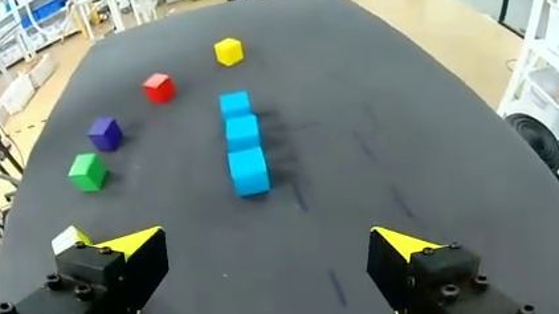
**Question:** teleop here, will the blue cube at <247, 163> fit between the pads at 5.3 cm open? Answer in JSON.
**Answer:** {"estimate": true}

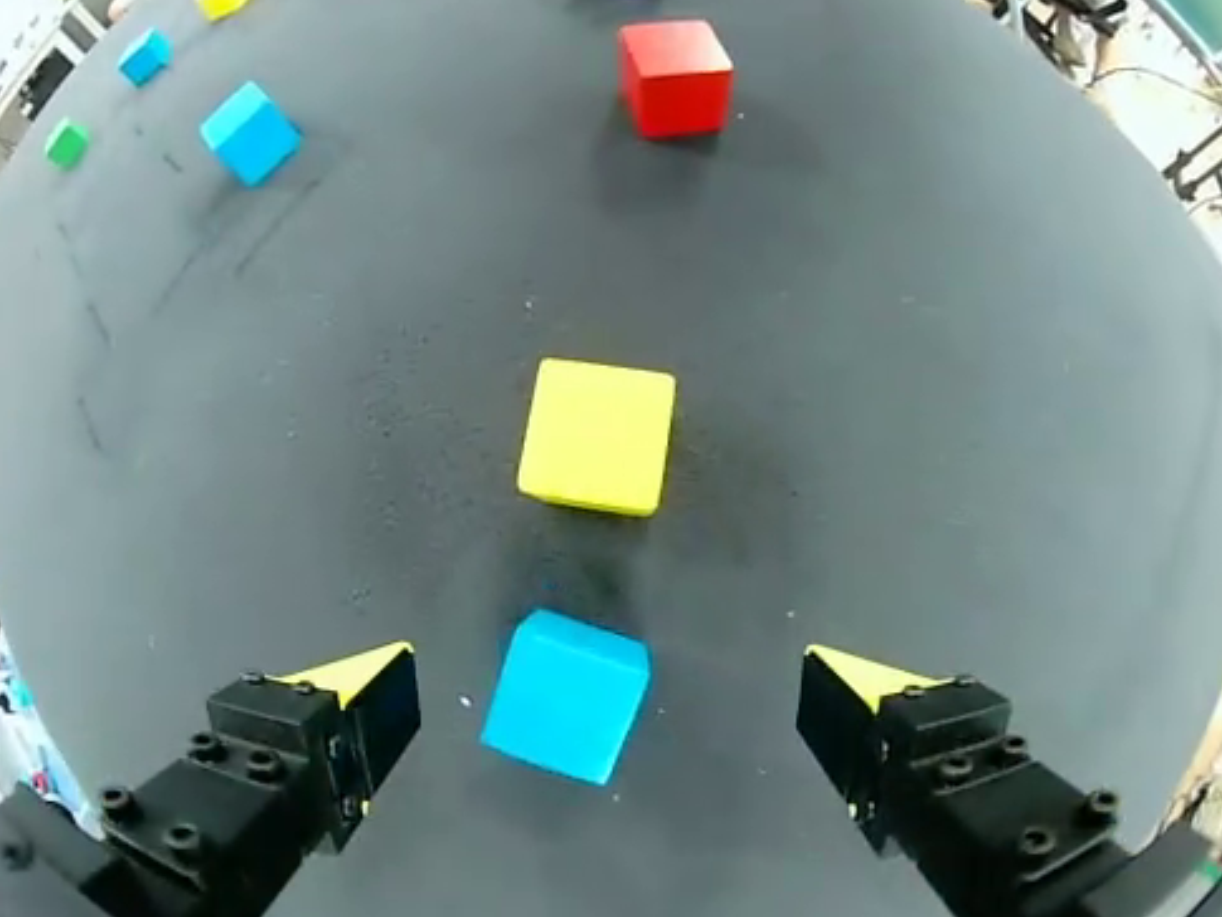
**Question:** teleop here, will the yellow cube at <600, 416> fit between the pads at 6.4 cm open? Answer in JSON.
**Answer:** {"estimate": true}

